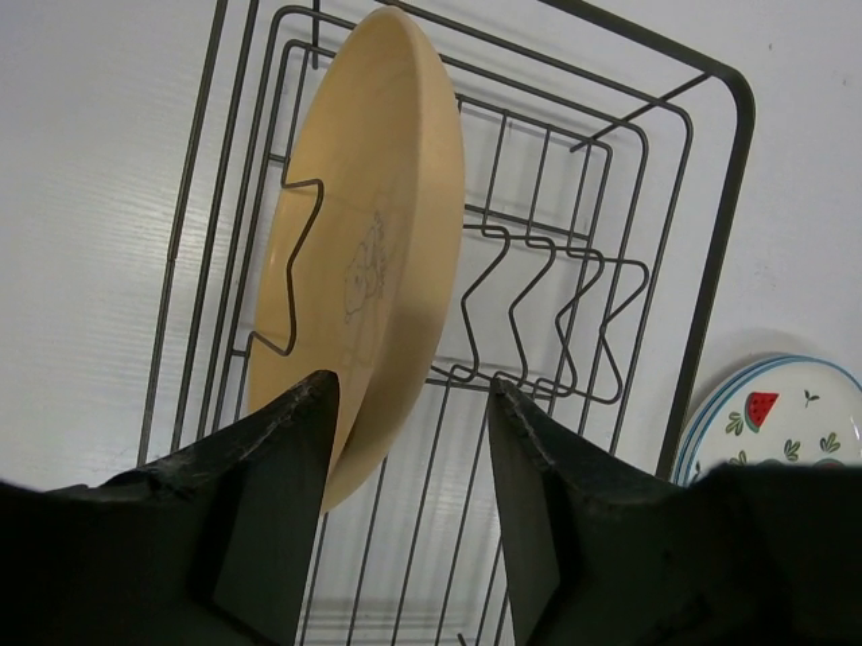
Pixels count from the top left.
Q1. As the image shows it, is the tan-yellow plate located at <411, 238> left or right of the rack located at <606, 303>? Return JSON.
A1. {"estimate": "left"}

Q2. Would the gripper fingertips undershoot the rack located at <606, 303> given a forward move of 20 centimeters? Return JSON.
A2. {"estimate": false}

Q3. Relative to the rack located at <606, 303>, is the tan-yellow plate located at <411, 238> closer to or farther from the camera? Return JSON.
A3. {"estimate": "closer"}

